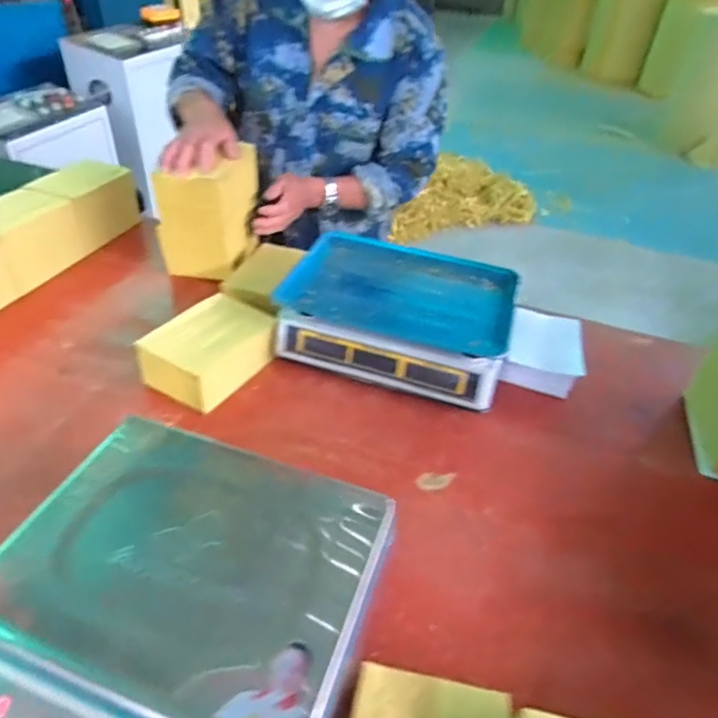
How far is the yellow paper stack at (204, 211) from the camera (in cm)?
96.2
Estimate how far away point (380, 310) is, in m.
0.772
